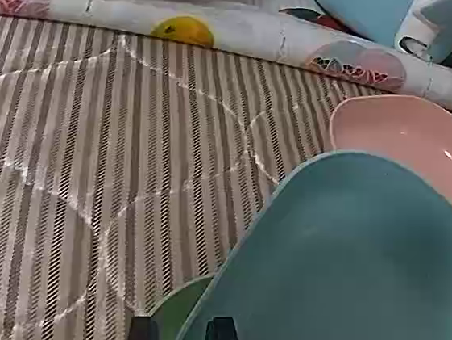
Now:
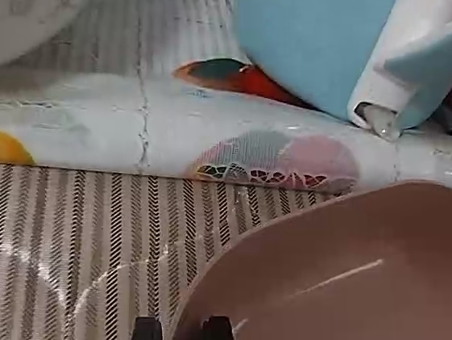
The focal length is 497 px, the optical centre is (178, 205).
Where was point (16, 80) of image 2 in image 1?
out of view
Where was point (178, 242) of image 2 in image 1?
[303, 102]
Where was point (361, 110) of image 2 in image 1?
[403, 42]
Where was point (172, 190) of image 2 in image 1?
[293, 75]
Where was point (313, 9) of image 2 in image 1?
out of view
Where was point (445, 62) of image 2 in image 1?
out of view
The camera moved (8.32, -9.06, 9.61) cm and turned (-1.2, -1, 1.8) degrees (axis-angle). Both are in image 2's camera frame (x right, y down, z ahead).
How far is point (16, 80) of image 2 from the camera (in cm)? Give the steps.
In image 1: out of view, so can't triangulate
Depth by eye ≈ 22.1 cm
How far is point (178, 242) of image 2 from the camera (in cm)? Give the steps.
In image 1: (303, 102)
Lens distortion: small
Without the rotation = (303, 102) rotated by (1.2, 1, -1.8) degrees = (309, 87)
Disparity in y = 87 − 242 = -155 px
Pixels from centre = 87 − 205 = -118 px
Depth = (focal length × move down − pixels from centre × move ahead) ÷ disparity = (497 × (-9.06) − (-118) × 9.61) ÷ (-155) = (-4502.82 − (-1133.98)) ÷ (-155) = -3368.84 ÷ (-155) = 21.7 cm
